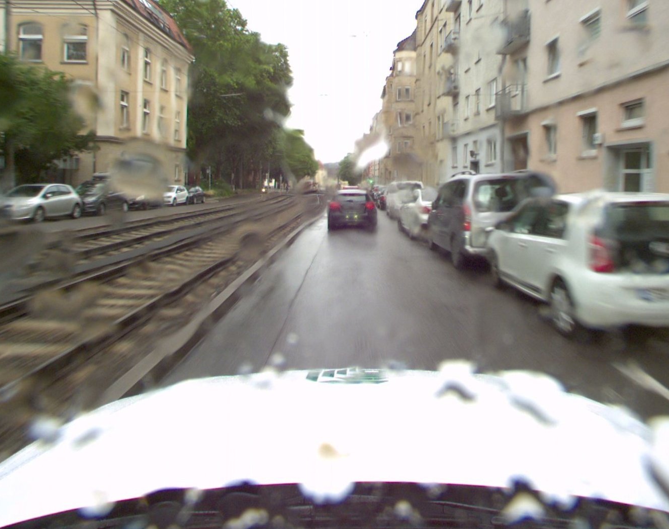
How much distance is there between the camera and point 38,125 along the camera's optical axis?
20535 mm

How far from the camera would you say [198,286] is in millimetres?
7824

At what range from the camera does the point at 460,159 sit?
94.9ft

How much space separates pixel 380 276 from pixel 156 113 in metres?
37.4

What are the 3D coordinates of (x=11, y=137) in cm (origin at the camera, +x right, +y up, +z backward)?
(-1336, 520, -1984)

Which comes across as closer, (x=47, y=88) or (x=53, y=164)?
(x=47, y=88)

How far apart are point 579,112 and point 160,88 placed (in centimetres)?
3618

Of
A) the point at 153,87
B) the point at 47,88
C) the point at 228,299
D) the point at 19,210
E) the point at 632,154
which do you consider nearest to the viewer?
the point at 228,299

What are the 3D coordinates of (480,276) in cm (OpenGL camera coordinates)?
(250, -16, -852)

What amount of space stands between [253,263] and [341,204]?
769 cm

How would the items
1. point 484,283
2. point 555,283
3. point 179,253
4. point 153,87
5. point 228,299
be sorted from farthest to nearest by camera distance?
point 153,87 > point 179,253 > point 484,283 > point 228,299 > point 555,283

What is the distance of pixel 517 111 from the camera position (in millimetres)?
17824

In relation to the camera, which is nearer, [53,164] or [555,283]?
[555,283]

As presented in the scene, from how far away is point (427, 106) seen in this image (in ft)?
133

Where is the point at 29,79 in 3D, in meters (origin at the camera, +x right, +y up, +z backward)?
(-13.30, 7.95, -20.53)

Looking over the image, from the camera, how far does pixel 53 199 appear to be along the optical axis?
1937 cm

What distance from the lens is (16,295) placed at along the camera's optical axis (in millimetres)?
6502

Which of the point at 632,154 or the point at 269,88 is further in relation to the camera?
the point at 269,88

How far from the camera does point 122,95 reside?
3482cm

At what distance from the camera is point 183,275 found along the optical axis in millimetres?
8800

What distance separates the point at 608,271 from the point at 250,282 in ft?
16.2

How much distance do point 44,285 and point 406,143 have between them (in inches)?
2287

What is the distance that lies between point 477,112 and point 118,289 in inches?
858
